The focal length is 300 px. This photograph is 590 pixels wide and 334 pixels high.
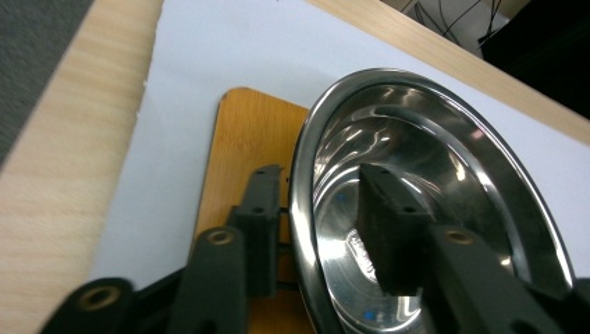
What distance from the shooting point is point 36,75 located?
73.0cm

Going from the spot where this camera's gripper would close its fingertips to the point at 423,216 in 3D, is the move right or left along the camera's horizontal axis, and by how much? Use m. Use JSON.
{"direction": "right", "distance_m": 0.022}

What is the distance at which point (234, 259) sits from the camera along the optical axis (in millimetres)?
60

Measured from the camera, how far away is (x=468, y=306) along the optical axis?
0.171 feet

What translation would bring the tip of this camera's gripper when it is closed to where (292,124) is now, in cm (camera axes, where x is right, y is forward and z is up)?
(-1.0, 3.8, 2.9)

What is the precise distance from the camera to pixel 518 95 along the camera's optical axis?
0.365m

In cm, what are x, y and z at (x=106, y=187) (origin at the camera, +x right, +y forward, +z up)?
(-7.8, 12.4, -0.8)

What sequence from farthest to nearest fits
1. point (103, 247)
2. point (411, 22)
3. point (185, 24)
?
point (411, 22), point (185, 24), point (103, 247)

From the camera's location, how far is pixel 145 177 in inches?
4.49

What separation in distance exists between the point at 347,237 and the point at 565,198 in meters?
0.262

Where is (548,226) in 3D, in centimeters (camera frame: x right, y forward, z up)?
(10.7, 12.5, -2.5)

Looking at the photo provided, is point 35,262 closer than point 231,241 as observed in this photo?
No

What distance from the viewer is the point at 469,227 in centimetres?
14.7

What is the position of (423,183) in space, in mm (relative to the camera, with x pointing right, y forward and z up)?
(67, 156, -8)

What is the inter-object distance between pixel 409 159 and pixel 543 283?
0.233 ft

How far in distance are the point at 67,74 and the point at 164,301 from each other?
4.94 inches

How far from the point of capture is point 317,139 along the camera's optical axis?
0.077 meters

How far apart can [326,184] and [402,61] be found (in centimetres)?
15.1

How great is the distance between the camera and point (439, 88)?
120 mm

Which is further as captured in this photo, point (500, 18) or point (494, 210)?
point (500, 18)

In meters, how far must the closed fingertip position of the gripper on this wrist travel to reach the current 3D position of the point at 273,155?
0.035

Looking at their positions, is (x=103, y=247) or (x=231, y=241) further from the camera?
(x=103, y=247)

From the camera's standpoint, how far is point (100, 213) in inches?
4.69

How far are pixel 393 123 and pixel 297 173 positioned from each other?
7.8 centimetres

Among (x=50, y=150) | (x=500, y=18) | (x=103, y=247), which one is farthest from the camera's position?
(x=500, y=18)

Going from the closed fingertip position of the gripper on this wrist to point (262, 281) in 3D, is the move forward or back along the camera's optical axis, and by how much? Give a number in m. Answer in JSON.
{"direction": "back", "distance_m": 0.039}
